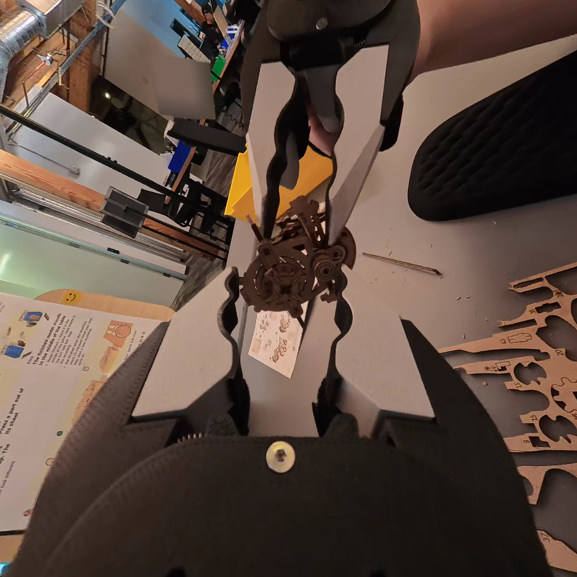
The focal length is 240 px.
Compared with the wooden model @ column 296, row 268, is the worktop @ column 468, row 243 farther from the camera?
yes
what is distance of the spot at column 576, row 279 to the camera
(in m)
0.169 m
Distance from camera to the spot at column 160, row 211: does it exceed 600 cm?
no
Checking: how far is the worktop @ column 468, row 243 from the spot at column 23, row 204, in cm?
531.3 cm
